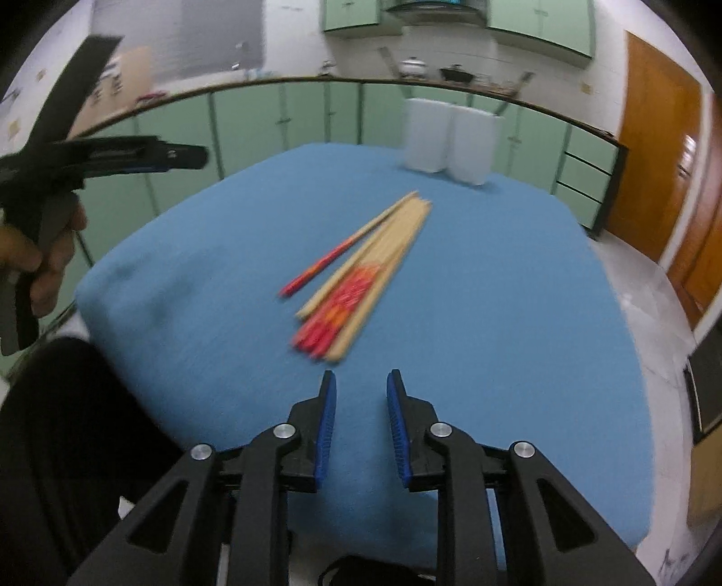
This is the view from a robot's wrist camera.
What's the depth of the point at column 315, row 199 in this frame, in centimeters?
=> 31.0
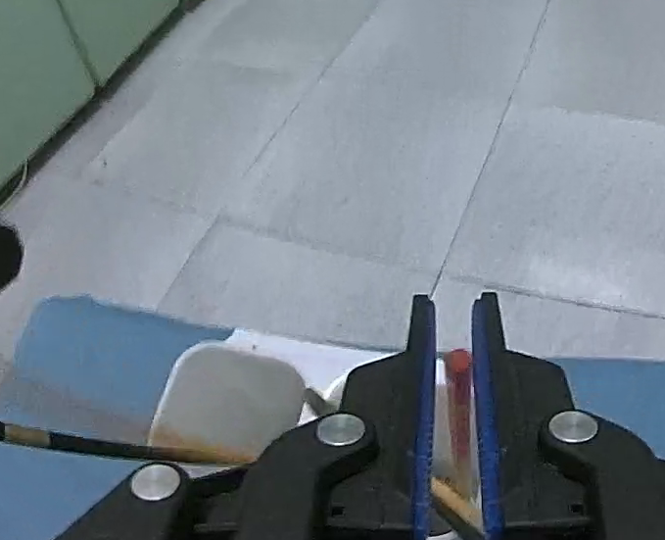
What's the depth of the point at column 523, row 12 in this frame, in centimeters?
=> 148.9
